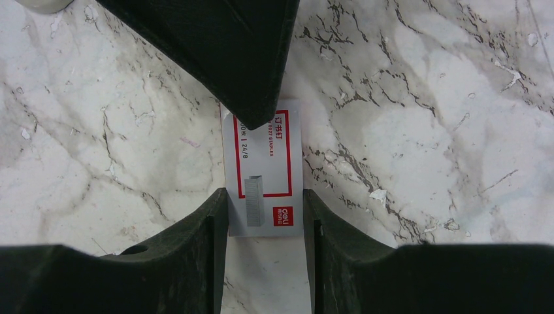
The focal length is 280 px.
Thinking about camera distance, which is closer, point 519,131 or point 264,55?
point 264,55

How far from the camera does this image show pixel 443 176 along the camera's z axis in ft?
0.492

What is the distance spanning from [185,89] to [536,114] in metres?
0.183

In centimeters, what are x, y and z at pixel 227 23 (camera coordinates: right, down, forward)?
(-1.4, -3.7, 7.7)

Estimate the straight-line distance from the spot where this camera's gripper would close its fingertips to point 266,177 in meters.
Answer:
0.012

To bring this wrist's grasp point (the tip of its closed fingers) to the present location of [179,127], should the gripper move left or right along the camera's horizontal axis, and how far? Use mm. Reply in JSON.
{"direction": "left", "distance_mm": 48}

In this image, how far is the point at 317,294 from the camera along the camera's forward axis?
87 millimetres

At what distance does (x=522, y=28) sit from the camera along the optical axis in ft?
0.462

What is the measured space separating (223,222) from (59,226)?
112 mm

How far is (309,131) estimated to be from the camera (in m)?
0.149

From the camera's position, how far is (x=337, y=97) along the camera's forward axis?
0.481 ft

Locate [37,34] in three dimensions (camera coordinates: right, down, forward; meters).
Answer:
(-0.126, -0.065, 0.147)

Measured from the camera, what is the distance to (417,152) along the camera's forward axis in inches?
5.86

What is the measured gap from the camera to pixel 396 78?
0.476ft

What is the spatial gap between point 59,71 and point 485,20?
222mm

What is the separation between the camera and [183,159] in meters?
0.152

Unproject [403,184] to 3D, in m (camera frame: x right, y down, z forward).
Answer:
(0.067, 0.014, 0.151)

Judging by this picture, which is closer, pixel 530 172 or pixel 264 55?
pixel 264 55

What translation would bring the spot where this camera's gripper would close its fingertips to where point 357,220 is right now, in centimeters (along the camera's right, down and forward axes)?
(4.8, 1.5, 0.5)

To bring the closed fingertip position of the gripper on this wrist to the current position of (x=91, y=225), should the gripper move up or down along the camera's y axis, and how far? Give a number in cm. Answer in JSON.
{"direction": "down", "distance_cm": 1.9}

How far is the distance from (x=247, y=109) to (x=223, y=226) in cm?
4.7

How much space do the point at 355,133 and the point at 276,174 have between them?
47 mm

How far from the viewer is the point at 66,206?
0.157 meters

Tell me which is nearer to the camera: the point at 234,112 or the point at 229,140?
the point at 234,112

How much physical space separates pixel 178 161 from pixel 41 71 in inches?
3.39
